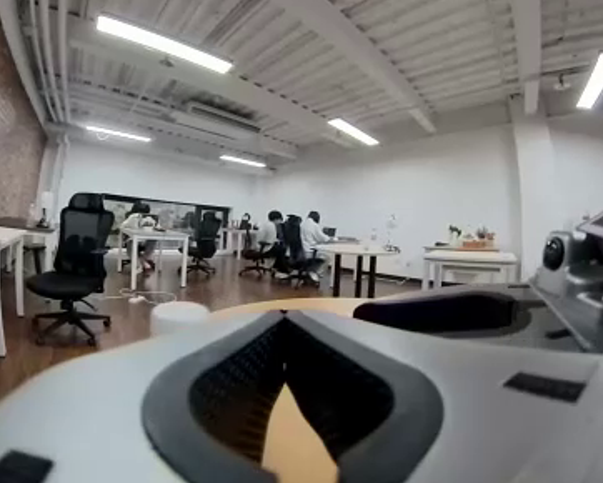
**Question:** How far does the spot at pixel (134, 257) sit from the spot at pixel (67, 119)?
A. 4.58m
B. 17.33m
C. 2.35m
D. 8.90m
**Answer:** C.

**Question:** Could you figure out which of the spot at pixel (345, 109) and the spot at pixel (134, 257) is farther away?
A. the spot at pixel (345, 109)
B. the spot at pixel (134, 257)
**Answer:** A.

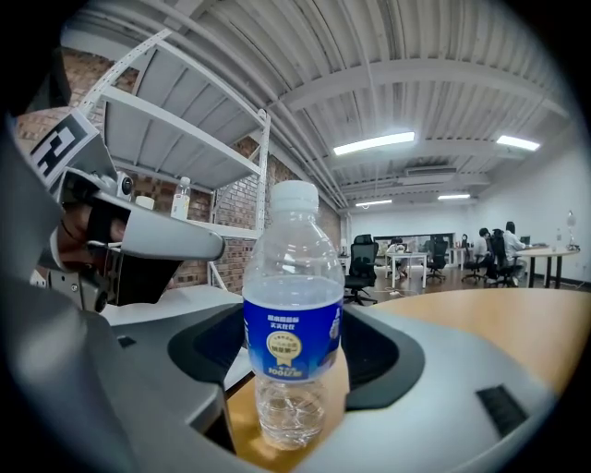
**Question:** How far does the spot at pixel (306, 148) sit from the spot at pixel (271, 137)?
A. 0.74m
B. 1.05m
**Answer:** A.

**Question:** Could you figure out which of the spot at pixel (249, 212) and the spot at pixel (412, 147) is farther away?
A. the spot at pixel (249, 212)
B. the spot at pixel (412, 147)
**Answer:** B.

